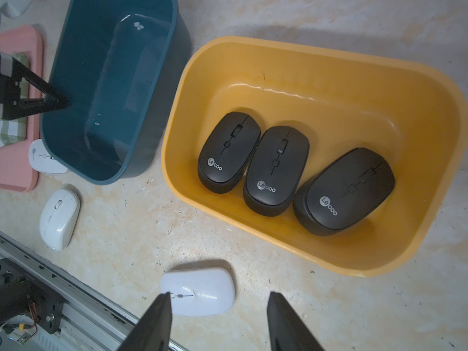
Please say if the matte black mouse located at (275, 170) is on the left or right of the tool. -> Right
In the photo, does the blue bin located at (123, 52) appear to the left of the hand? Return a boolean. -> True
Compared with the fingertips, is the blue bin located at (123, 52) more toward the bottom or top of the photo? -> Top
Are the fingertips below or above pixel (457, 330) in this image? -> Above
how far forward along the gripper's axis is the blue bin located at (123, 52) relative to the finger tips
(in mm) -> Around 300 millimeters
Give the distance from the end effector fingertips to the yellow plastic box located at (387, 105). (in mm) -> Around 219 millimeters
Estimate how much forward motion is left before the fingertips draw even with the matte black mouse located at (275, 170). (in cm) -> Around 13.6 centimeters
